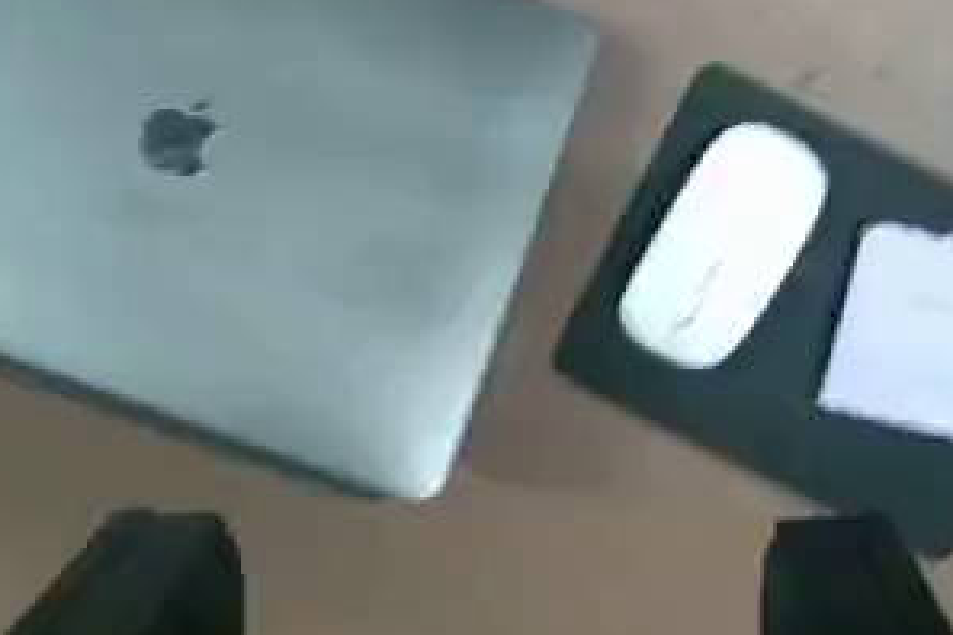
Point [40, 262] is 8 cm above the table.
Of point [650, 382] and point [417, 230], point [417, 230] is higher.
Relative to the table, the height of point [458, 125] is 5 cm.
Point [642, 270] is 2 cm above the table.
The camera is 55 cm above the table.
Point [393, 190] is 6 cm above the table.
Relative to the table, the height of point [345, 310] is 8 cm.
